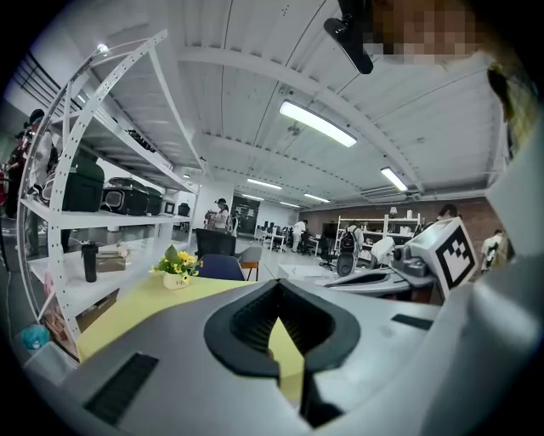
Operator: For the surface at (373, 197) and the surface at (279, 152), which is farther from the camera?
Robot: surface at (373, 197)
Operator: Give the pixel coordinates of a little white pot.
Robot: (177, 280)
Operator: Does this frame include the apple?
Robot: No
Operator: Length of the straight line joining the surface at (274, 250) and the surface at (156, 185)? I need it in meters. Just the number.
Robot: 4.42
